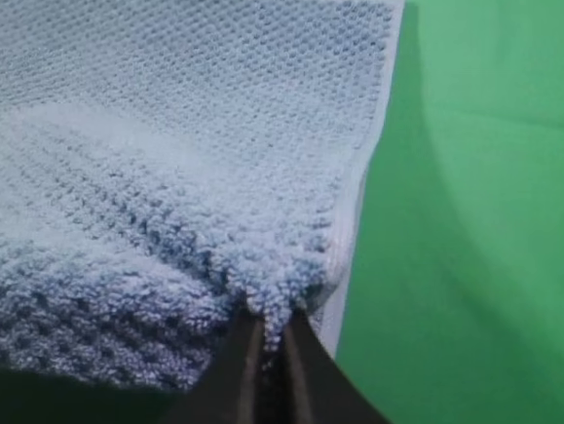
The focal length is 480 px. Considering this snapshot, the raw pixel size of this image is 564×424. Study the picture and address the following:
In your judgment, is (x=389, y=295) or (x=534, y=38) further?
(x=534, y=38)

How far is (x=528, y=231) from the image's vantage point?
30.8 centimetres

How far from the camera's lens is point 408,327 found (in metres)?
0.291

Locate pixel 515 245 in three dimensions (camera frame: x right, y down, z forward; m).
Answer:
(0.145, 0.021, 0.306)

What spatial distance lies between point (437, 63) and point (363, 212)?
12.1 centimetres

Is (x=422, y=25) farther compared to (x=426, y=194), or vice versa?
(x=422, y=25)

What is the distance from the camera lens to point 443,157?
32.3 centimetres

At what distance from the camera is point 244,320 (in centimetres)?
11.0

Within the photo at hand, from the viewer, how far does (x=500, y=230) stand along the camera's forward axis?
30.9 cm

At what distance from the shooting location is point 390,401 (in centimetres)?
27.6

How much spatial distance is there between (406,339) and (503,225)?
0.315 feet

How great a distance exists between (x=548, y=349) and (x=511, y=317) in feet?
0.085

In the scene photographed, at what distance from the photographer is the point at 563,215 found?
1.013 feet

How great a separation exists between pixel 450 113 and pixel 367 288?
0.436 ft

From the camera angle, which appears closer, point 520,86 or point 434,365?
point 434,365

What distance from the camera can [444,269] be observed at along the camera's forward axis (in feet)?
0.991

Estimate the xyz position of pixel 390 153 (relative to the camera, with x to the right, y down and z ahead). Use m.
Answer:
(0.073, -0.039, 0.326)
